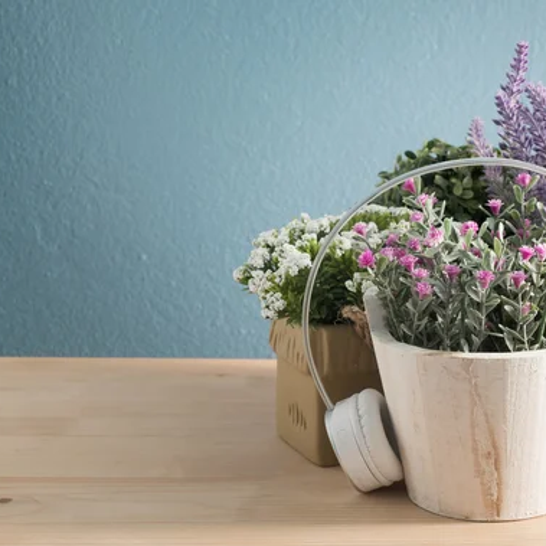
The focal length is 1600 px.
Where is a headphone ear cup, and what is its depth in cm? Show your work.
Pixel: (363, 441)
Edge pixels: (350, 396), (378, 487)
Span in the image = sqrt((378 - 350)^2 + (487 - 396)^2) = 95 px
True span: about 6.4 cm
Distance from the camera = focal length * true span / span in the image = 1600 * 6.4 / 95 = 107.8 cm
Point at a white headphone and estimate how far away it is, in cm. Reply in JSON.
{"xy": [372, 412], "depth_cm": 107.9}
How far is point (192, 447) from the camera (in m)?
1.167
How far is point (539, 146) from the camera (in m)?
1.159
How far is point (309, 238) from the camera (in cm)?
116.3
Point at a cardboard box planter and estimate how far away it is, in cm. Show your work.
Pixel: (300, 388)
Edge pixels: (300, 453), (330, 326)
Span in the image = sqrt((330 - 300)^2 + (453 - 326)^2) = 130 px
True span: about 9.4 cm
Distance from the camera = focal length * true span / span in the image = 1600 * 9.4 / 130 = 115.7 cm
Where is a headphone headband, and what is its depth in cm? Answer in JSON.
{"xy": [458, 166], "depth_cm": 106.0}
